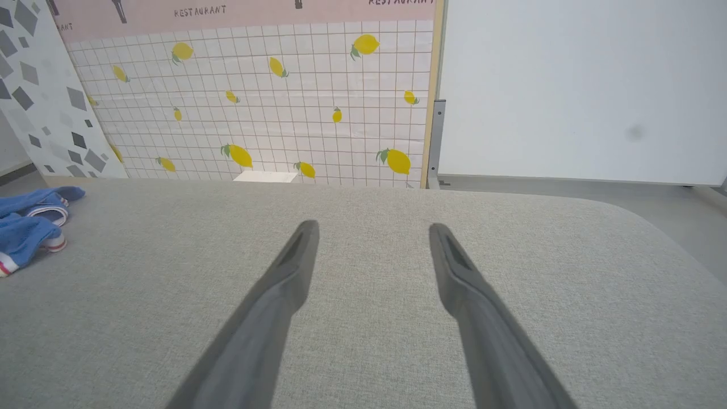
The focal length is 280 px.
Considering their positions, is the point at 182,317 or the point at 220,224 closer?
the point at 182,317

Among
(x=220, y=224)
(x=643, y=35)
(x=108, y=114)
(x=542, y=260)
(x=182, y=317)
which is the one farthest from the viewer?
(x=108, y=114)

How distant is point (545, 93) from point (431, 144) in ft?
1.132

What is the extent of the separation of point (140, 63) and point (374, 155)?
76.8 centimetres

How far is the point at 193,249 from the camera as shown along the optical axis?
31.7cm

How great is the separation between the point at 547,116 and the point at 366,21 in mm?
589

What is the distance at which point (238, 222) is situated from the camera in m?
0.359

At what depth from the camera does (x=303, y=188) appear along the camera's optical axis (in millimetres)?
445

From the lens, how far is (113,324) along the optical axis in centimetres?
23.6

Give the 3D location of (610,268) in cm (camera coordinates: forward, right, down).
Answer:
(29.5, 26.7, 7.1)

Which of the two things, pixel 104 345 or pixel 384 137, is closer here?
pixel 104 345

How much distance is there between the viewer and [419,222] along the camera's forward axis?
36.0 cm

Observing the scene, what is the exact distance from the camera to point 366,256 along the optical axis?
310mm

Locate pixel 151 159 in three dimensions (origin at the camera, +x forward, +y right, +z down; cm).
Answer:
(101.4, -77.9, -16.2)

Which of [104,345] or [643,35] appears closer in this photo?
[104,345]

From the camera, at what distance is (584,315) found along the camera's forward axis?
0.816ft

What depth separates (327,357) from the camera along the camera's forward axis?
0.219 metres

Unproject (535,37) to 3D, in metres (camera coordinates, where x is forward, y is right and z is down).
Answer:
(0.721, 0.453, -0.436)

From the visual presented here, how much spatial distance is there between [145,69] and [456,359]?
1.103 m

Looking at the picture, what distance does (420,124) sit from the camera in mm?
789

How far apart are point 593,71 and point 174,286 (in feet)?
3.421

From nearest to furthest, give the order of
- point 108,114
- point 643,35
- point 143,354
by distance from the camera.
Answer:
1. point 143,354
2. point 643,35
3. point 108,114

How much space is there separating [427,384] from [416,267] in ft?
0.376
